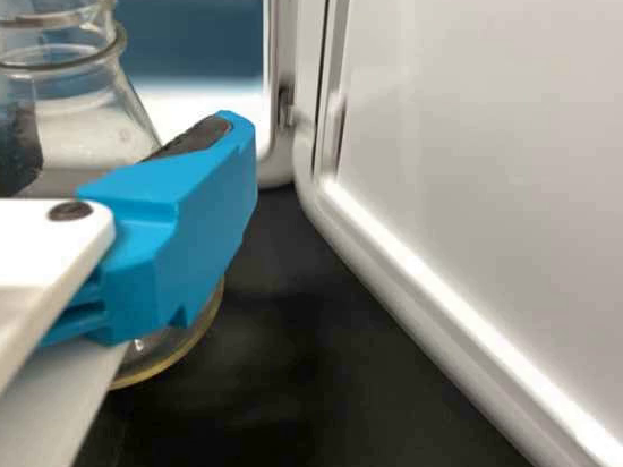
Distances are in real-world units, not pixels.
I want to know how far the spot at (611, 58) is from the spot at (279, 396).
163 millimetres
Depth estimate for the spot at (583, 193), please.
146 millimetres
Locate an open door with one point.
(496, 173)
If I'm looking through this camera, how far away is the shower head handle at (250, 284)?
I can't spot any shower head handle.
